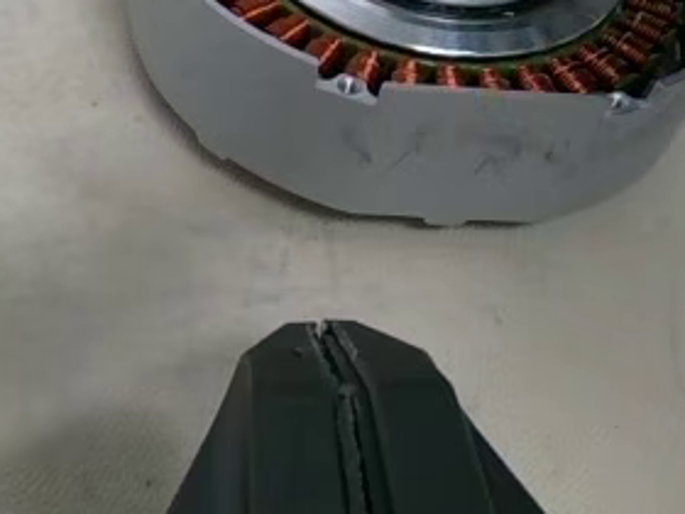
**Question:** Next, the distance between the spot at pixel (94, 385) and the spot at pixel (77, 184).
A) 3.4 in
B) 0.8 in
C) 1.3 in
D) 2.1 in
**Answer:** C

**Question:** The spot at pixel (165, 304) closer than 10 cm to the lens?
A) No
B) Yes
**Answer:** A

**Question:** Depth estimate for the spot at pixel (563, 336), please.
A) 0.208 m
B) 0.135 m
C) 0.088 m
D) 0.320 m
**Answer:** B

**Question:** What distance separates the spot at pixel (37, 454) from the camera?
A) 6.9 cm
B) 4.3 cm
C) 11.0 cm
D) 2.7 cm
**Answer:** C

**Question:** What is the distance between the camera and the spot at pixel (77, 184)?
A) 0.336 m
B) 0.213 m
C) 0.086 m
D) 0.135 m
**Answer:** D

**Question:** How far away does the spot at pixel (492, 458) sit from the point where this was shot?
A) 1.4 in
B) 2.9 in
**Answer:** B

